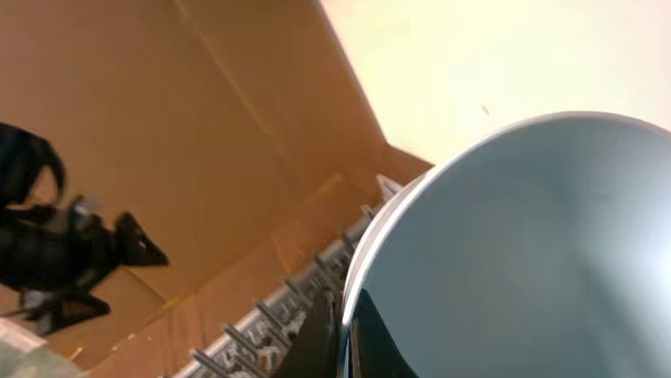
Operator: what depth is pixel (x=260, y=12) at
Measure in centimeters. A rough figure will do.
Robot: 65 centimeters
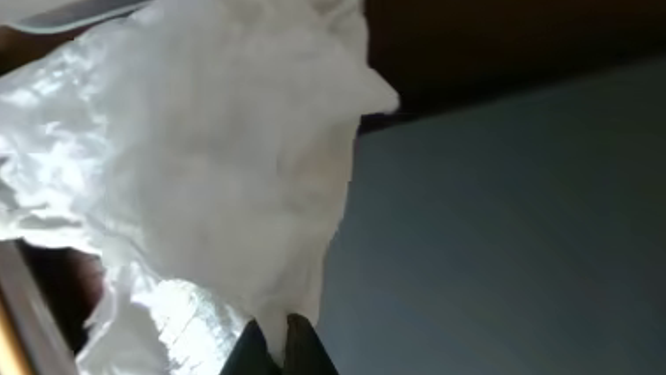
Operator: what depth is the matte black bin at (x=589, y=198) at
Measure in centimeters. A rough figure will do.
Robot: 15 centimeters
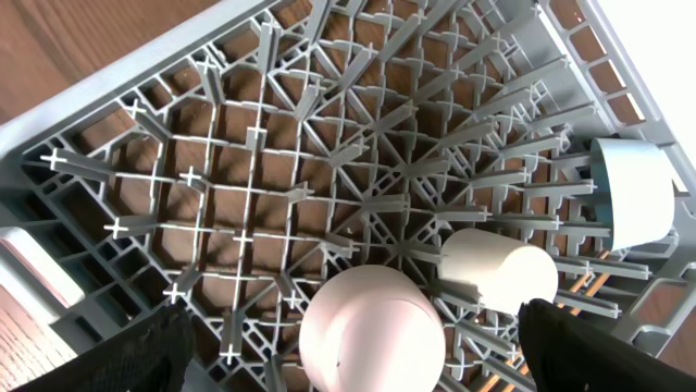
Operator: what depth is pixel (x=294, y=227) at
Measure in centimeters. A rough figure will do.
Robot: 33 centimeters
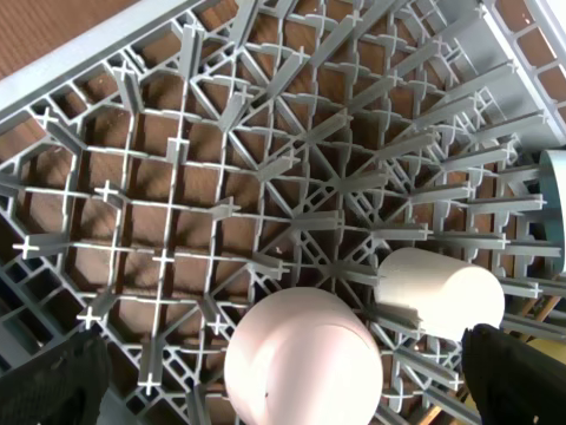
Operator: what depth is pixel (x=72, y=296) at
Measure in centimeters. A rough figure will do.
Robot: 29 centimeters
